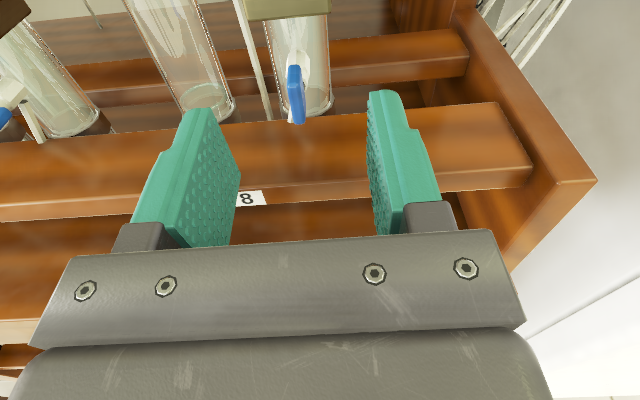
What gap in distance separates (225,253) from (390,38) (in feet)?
0.722

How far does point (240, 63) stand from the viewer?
22.9cm

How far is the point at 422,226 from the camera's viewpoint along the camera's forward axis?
0.245 ft

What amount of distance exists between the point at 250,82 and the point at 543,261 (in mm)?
569

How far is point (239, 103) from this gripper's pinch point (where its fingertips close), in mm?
254

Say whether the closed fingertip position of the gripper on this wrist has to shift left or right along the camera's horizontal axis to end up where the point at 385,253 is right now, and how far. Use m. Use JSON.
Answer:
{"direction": "right", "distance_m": 0.023}

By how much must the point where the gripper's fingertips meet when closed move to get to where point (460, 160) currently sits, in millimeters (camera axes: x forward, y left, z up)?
(28, -79, -6)

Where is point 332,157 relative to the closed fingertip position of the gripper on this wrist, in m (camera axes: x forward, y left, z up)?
(0.037, -0.016, -0.003)

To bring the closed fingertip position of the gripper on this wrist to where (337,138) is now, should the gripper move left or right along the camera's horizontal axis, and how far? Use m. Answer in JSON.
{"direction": "right", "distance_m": 0.019}

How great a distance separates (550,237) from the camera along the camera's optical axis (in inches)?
20.51

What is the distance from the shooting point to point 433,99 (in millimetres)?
296

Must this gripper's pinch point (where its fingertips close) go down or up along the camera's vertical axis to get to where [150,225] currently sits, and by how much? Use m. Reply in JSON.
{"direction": "down", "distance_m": 0.032}

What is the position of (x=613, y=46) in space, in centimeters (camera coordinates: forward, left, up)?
(38.2, -35.4, 18.5)

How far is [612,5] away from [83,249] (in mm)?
618

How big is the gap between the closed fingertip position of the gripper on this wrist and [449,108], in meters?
0.102

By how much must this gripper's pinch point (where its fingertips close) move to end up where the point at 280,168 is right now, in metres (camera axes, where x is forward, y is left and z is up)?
(0.036, 0.011, -0.009)

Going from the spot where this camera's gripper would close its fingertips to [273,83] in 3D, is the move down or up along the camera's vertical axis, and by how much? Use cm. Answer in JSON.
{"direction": "up", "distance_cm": 5.7}

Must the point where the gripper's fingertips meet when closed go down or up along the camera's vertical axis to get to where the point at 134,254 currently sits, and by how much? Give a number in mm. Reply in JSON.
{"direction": "down", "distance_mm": 37}

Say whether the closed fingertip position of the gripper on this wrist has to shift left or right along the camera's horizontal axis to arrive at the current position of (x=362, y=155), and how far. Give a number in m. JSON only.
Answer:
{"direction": "right", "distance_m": 0.031}

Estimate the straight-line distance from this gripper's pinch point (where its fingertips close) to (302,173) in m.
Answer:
0.034
